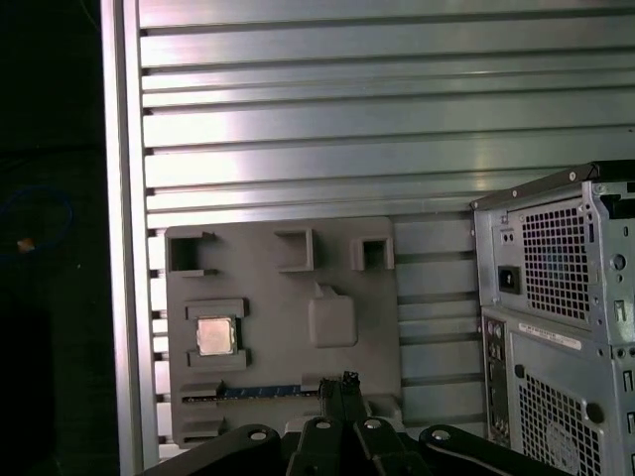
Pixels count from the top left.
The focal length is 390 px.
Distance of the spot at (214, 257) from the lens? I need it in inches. 15 inches.
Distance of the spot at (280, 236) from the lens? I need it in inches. 15 inches.
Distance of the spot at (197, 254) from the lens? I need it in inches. 15 inches.
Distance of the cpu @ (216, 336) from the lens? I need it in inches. 14 inches.
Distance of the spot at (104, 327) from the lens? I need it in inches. 48 inches.
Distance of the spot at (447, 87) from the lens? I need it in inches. 15 inches.
